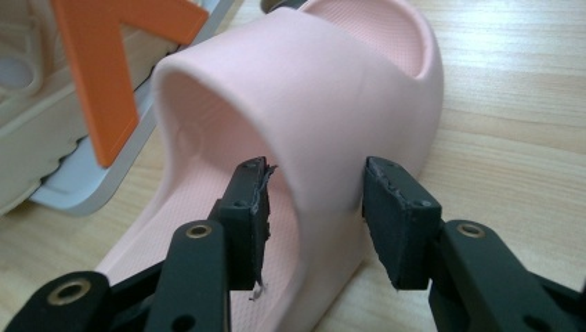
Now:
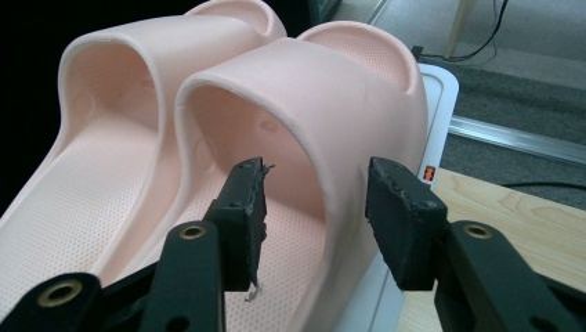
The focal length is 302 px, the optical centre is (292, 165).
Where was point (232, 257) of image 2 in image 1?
on the gripper
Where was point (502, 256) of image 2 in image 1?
on the gripper
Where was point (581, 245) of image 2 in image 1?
out of view
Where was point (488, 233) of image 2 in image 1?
on the gripper
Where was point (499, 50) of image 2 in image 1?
out of view
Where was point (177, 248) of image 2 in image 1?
on the gripper
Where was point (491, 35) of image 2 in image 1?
out of view
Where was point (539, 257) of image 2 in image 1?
out of view
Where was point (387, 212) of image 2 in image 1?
on the gripper
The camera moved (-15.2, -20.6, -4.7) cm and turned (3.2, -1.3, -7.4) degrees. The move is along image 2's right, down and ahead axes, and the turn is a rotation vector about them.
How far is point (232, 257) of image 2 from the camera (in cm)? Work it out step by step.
Same point in image 1: it moves with the camera, so can't triangulate
Estimated depth ≈ 7.5 cm
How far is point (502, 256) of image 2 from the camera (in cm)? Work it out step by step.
Same point in image 1: it moves with the camera, so can't triangulate
Estimated depth ≈ 6.1 cm
